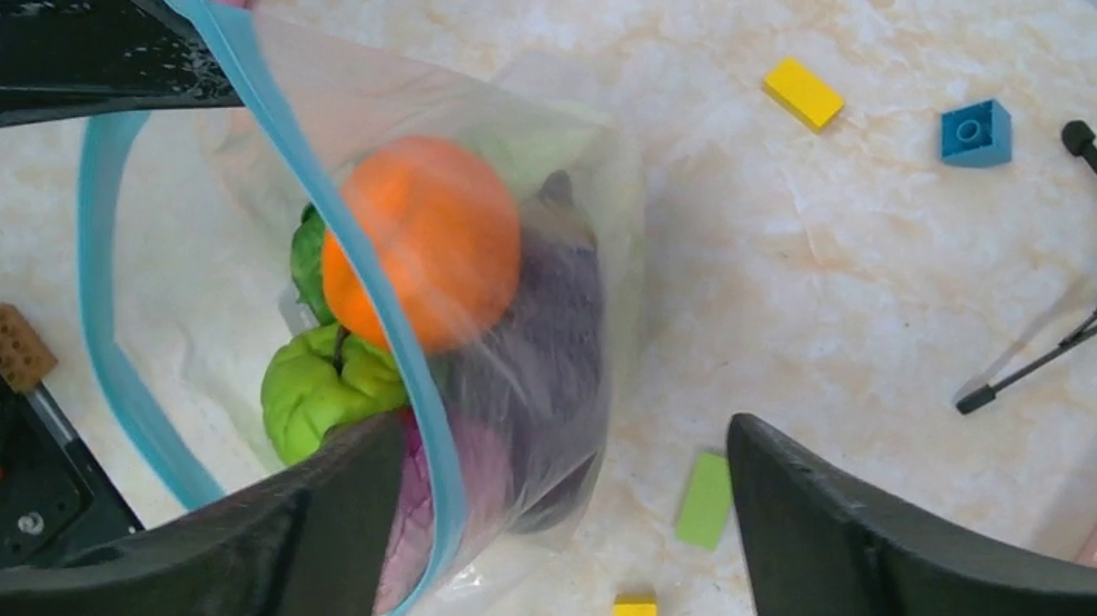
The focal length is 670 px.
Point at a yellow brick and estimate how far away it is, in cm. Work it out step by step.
Position in the image: (801, 93)
Edges: (774, 70), (832, 118)
Size in the image = sqrt((832 - 774)**2 + (118 - 70)**2) = 75 px
Physical size ~ 5.0 cm
Distance = focal length * physical size / size in the image = 670 * 5.0 / 75 = 44.7 cm
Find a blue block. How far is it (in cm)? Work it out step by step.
Position in the image: (974, 127)
Edges: (976, 103), (976, 167)
Size in the image = 167 - 103 = 64 px
Physical size ~ 3.9 cm
Distance = focal length * physical size / size in the image = 670 * 3.9 / 64 = 40.8 cm
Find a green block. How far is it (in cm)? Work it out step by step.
Position in the image: (706, 504)
Edges: (694, 544), (722, 456)
Size in the image = sqrt((722 - 694)**2 + (544 - 456)**2) = 92 px
Physical size ~ 5.4 cm
Distance = focal length * physical size / size in the image = 670 * 5.4 / 92 = 39.3 cm
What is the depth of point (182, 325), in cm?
47.4
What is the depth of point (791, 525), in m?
0.106
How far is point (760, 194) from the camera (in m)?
0.440
